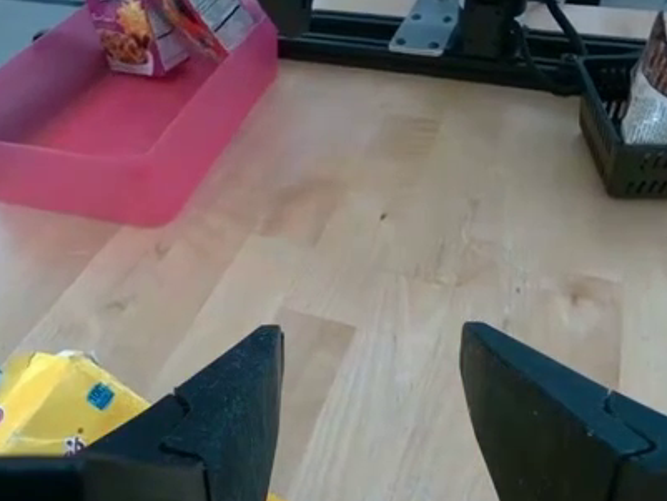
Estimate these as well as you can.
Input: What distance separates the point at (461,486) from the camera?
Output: 24.7 centimeters
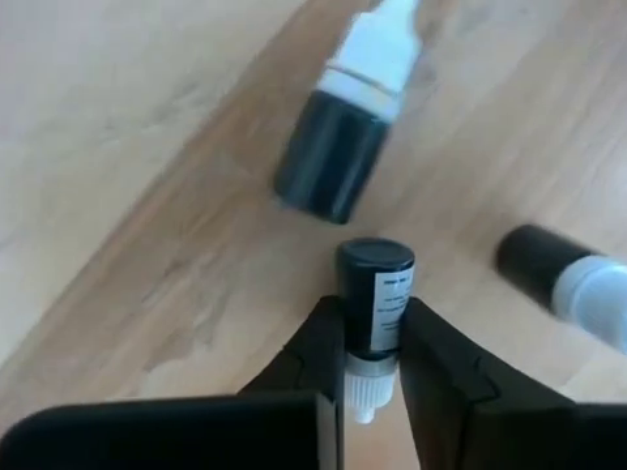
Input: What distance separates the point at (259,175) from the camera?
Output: 10.2 centimeters
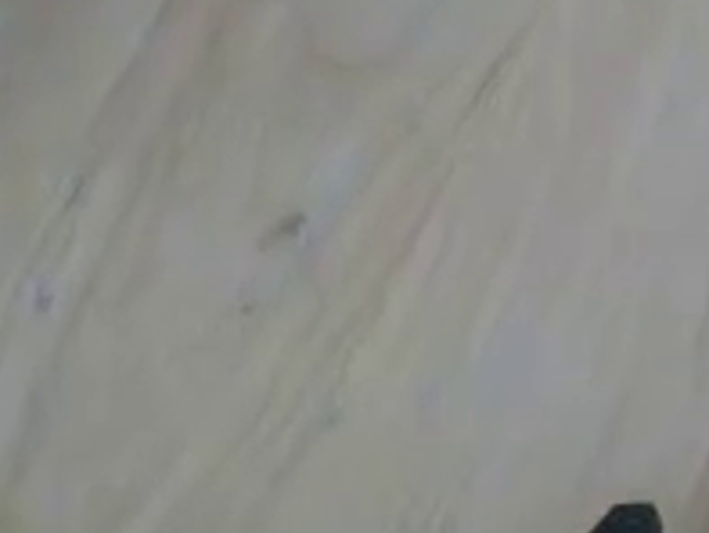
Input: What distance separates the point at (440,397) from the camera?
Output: 14.8 centimeters
